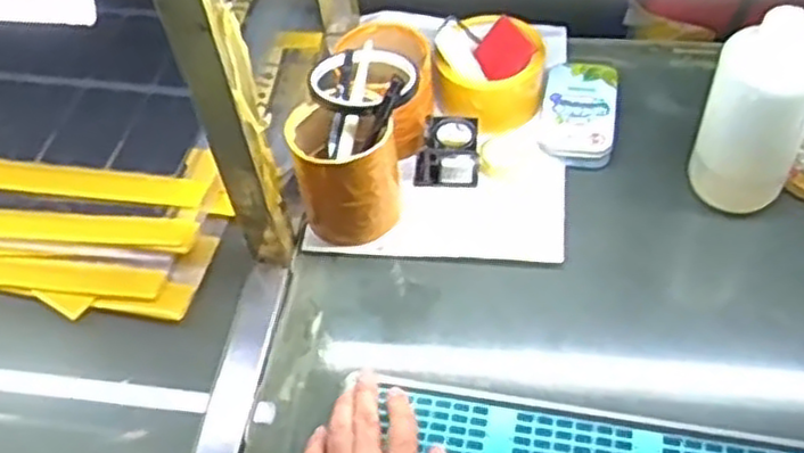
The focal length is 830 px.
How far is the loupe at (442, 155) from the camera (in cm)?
70.9
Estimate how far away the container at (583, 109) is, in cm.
74.4
